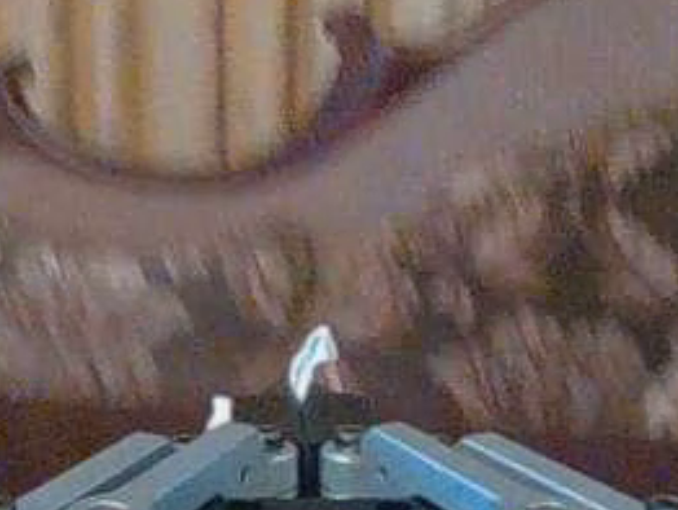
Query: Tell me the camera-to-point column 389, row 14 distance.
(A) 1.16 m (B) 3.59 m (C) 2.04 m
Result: C
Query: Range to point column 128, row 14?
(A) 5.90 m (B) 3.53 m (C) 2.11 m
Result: C
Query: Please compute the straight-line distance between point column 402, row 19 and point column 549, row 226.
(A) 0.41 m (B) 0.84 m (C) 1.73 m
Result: B
